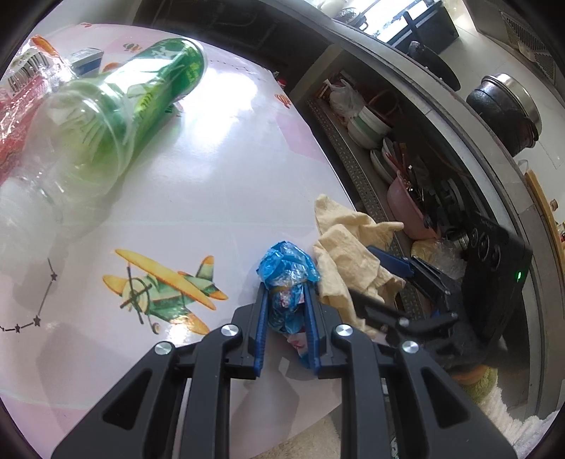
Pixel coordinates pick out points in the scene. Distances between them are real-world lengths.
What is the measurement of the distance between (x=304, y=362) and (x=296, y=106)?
1.136 m

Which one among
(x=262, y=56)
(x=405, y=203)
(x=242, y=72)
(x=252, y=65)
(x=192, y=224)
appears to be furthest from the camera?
(x=262, y=56)

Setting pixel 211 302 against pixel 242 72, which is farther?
pixel 242 72

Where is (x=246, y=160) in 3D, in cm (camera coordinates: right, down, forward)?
(-3.4, -7.4, 19.6)

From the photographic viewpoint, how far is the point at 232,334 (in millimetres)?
74

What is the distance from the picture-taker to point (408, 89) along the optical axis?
473 millimetres

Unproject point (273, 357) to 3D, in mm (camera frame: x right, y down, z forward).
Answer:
(-6, 74, 120)

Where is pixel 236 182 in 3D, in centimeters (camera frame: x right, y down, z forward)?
(-3.8, -4.6, 17.5)

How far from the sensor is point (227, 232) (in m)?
0.147

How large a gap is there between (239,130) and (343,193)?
0.499ft

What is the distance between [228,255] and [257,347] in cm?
7.7

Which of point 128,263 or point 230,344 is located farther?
point 128,263

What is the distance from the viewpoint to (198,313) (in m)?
0.109

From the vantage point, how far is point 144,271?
10.2 centimetres

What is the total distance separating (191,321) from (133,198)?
3.40 inches

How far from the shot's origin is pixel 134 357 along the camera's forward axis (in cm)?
7.7

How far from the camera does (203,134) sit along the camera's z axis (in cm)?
18.1

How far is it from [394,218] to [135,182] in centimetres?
72.0

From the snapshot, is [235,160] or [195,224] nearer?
[195,224]

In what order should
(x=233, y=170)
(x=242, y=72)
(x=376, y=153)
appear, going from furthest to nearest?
(x=376, y=153) → (x=242, y=72) → (x=233, y=170)

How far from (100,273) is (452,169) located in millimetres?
1086

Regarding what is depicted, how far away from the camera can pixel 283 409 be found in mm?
104

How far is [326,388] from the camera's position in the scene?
0.413ft
